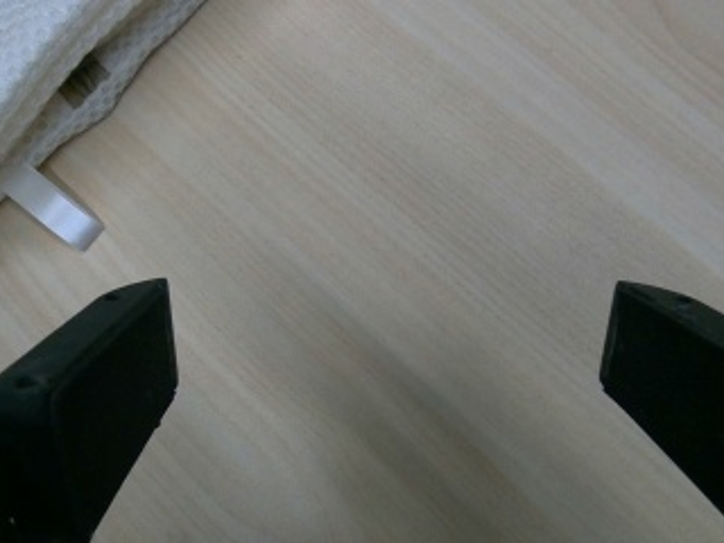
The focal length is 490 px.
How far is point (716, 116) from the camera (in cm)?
14.5
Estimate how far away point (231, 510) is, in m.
0.14
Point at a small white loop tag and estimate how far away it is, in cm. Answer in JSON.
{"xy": [35, 191], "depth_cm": 15.7}
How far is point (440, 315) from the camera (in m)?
0.14
